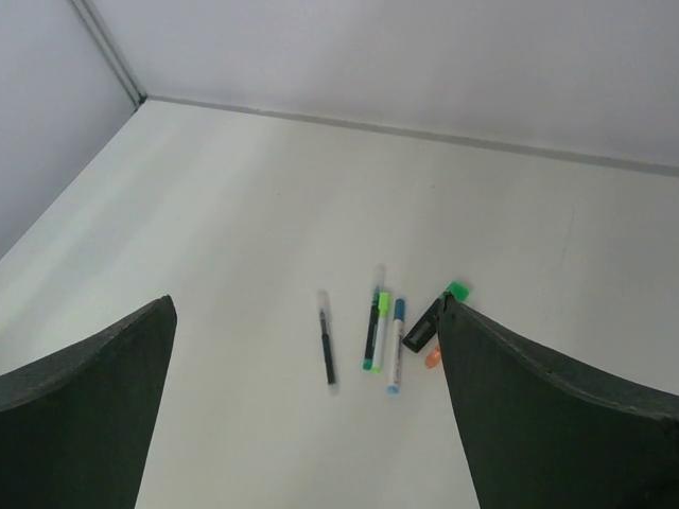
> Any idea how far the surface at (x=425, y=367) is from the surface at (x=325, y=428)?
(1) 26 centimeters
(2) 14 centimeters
(2) 14 centimeters
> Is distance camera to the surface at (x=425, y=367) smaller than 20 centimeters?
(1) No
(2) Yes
(1) No
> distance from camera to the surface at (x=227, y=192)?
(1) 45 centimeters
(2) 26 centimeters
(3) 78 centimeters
(3) 78 centimeters
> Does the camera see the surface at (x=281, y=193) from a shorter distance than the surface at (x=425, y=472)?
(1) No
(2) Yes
(1) No
